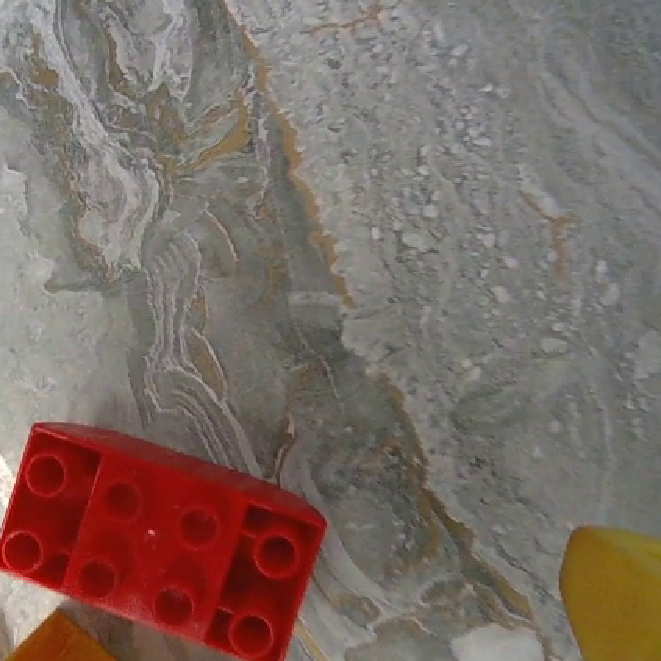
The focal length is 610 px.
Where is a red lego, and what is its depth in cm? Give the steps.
Pixel: (183, 544)
Edges: (14, 490), (305, 587)
Size in the image = sqrt((305 - 14)**2 + (587 - 490)**2) = 307 px
Actual size ~ 6.2 cm
Distance = focal length * actual size / size in the image = 610 * 6.2 / 307 = 12.3 cm
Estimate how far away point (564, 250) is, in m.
0.137
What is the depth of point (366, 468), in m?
0.139
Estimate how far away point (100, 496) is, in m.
0.119
